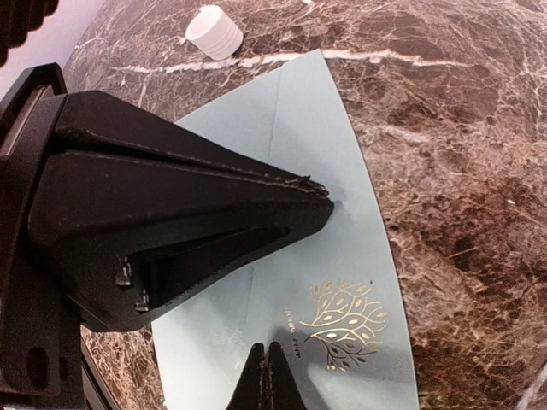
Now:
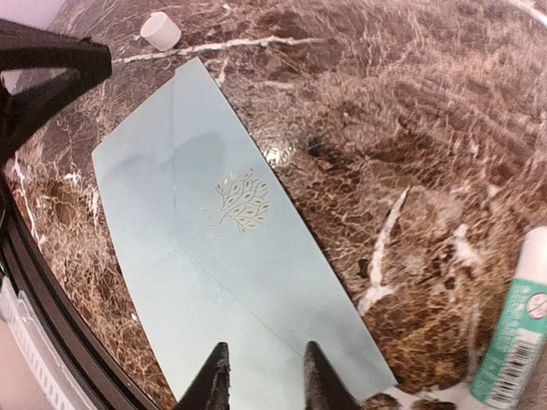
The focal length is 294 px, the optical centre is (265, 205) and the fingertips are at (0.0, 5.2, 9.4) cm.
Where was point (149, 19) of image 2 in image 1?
[198, 15]
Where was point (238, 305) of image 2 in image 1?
out of view
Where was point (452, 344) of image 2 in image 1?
out of view
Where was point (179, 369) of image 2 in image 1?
out of view
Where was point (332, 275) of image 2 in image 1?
out of view
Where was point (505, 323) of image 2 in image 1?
out of view
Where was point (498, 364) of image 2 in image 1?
out of view
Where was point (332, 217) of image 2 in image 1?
[473, 365]
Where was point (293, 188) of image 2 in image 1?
[424, 316]
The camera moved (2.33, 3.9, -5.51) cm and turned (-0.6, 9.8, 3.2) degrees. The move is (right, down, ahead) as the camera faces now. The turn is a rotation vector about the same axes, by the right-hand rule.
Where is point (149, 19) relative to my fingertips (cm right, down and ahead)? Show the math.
Same point in image 1: (198, 15)
Lens distortion: too large to triangulate
Depth by eye ≈ 18.0 cm
Right of the camera ≈ -8.8 cm
Down from the camera ≈ -14.2 cm
From the fingertips = (right, down, depth) - fingertips = (-8.8, -14.2, 18.0) - (0.0, 5.2, 9.4) = (-8.8, -19.4, 8.6) cm
Between the fingers? no
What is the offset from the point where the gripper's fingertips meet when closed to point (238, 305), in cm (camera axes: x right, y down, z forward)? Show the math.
Same point in image 1: out of view, so can't triangulate
Depth by eye ≈ 13.3 cm
Right of the camera ≈ -1.3 cm
Down from the camera ≈ 4.7 cm
From the fingertips = (right, down, depth) - fingertips = (-1.3, 4.7, 13.3) - (0.0, 5.2, 9.4) = (-1.3, -0.5, 3.9) cm
Between the fingers? no
